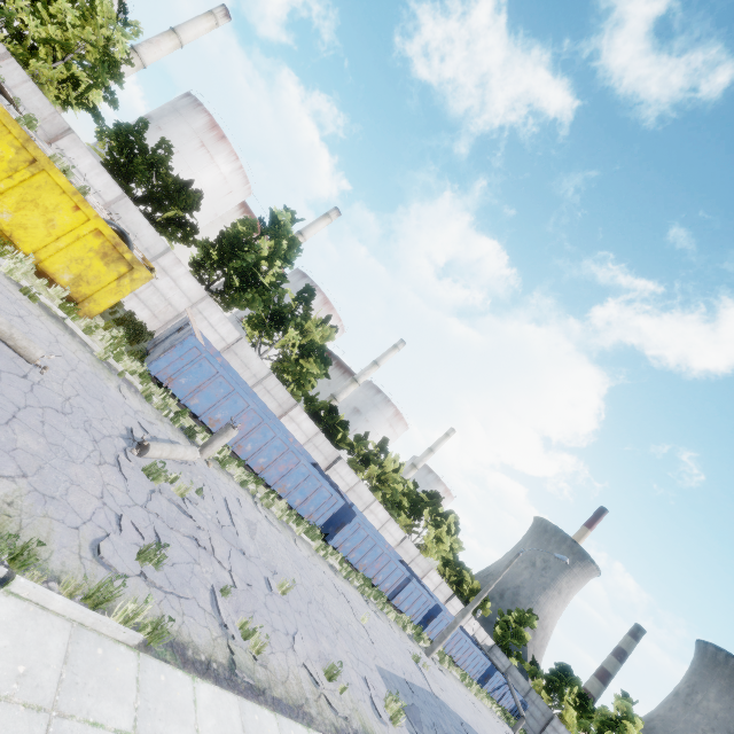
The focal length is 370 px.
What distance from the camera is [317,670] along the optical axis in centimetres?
872

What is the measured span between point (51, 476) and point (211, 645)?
377 centimetres

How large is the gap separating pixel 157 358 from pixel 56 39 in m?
15.3

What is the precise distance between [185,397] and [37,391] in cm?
757

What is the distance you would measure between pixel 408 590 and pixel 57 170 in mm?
27451

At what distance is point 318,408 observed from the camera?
32281 mm

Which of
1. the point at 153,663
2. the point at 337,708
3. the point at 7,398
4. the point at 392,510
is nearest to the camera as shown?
the point at 153,663

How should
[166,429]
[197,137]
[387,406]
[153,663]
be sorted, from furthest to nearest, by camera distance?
[387,406] > [197,137] > [166,429] > [153,663]

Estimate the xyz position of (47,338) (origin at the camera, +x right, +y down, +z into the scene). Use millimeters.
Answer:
(-7840, -690, 9008)

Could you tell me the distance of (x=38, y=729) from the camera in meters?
3.30

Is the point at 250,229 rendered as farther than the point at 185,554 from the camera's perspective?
Yes

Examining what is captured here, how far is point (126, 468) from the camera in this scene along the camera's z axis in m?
7.75

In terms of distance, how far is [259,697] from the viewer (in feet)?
20.4

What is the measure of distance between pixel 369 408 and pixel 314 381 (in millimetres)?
34943

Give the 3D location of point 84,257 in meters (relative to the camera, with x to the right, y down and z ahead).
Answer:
(-9.00, -3.49, 11.69)

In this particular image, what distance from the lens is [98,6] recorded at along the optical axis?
54.7 ft

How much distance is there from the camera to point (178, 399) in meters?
14.6

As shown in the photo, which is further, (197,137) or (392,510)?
(197,137)

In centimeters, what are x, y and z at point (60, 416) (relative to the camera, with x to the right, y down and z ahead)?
(-593, 96, 709)

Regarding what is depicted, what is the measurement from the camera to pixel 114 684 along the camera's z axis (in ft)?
13.8

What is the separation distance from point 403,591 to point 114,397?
21979 mm

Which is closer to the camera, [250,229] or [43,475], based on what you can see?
[43,475]

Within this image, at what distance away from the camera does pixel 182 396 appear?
47.6 feet
